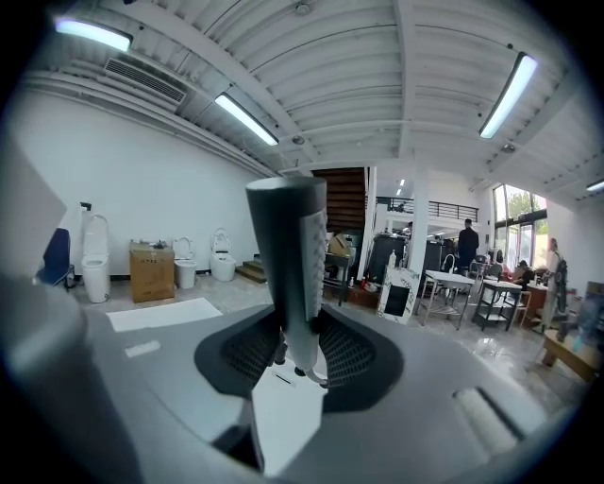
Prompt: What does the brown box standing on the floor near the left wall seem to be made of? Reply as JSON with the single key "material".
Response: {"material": "cardboard"}

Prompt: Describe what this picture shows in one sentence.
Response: A fisheye view shows a gripper holding a dark grey, roughly cylindrical object in a large white-walled room with toilets and a brown box along the left wall, and tables and people toward the right.

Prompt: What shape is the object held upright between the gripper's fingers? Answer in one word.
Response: Cylindrical

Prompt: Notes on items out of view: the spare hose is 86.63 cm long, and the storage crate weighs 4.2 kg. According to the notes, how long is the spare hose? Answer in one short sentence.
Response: The spare hose is 86.63 cm long.

Prompt: camera to the spot at column 289, row 254 distance pls
Response: 0.2ft

